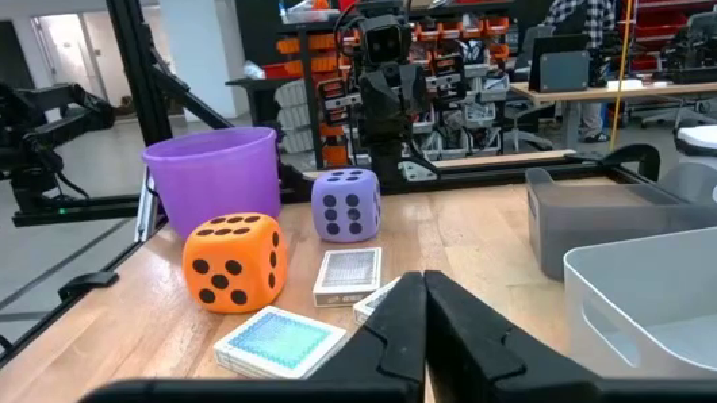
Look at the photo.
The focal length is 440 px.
**Which side of the image would the grey bin near x=599, y=212 move toward on its way to the orange die, the left or the right?**
left

**Is the orange die wider than 180 mm in width? (yes/no)**
no

